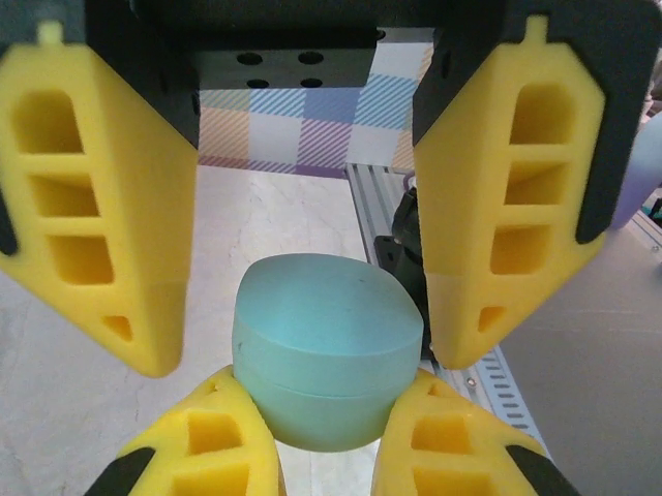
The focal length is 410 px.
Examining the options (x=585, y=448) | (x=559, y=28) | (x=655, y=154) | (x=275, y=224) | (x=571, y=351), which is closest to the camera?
(x=559, y=28)

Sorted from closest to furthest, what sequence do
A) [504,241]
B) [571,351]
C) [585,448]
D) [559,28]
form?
[559,28] → [504,241] → [585,448] → [571,351]

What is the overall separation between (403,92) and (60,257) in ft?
2.215

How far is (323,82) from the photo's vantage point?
121mm

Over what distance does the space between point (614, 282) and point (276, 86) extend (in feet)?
2.174

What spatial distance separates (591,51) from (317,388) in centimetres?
7.0

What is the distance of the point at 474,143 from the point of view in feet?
0.238

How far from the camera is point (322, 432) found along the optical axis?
7.2 centimetres

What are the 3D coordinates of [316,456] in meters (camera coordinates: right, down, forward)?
(-0.008, 0.177, 0.345)

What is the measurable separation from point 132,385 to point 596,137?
39.6 cm

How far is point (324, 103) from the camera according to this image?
0.670 m

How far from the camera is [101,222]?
7.0 centimetres

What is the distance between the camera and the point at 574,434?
402 millimetres

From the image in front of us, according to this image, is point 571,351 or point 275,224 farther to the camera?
point 275,224

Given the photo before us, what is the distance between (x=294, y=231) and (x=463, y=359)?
0.495m

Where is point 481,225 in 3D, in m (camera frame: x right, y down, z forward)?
(0.028, -0.004, 0.073)

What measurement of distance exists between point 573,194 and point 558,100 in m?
0.016

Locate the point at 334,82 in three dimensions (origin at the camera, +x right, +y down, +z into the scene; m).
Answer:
(0.003, -0.050, 0.121)

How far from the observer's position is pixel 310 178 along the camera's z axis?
68.5 centimetres

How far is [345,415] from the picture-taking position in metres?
0.071

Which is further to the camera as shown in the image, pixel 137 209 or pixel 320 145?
pixel 320 145

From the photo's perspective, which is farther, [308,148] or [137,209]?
[308,148]

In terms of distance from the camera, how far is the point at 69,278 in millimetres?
75
